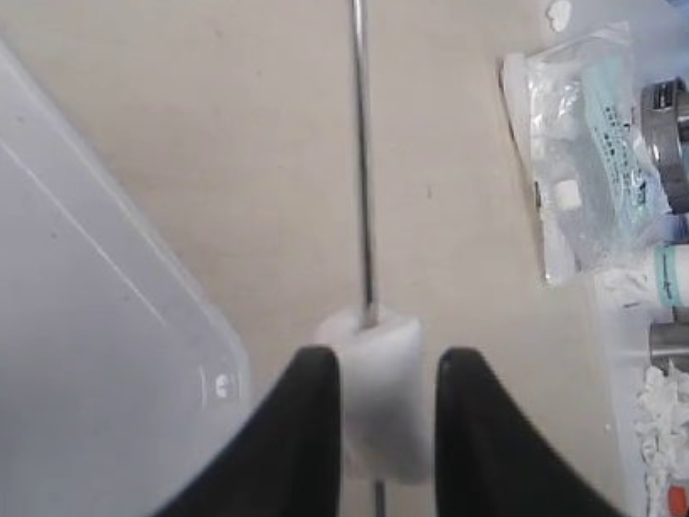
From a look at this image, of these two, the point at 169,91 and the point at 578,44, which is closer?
the point at 169,91

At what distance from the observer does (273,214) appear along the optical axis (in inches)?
15.19

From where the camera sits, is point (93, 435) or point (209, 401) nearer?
point (93, 435)

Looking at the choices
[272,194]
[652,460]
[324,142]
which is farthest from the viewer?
[652,460]

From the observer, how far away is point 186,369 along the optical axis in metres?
0.319

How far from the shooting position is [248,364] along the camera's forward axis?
13.62 inches

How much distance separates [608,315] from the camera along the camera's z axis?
88.4 centimetres

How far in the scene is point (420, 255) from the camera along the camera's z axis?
1.691 feet

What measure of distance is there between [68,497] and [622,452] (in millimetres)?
713

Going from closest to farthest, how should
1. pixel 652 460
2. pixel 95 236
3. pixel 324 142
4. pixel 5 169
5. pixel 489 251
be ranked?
pixel 5 169
pixel 95 236
pixel 324 142
pixel 489 251
pixel 652 460

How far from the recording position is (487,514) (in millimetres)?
79

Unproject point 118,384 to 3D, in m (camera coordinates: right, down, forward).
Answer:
(-0.076, 0.042, 0.291)

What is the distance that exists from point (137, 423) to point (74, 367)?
1.31 inches

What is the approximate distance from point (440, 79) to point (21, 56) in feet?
1.169

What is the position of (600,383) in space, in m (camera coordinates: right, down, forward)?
(0.255, 0.123, 0.831)

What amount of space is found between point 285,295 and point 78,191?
12.8 cm

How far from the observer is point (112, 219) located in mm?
292

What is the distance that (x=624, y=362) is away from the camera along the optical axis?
0.914 m

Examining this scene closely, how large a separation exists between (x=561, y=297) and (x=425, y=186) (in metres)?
0.277

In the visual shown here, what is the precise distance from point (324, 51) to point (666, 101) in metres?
0.894

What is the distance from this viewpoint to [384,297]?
1.538 ft

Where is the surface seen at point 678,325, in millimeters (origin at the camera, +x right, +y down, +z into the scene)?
(420, 84, 1043)

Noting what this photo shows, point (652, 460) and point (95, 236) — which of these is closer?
point (95, 236)
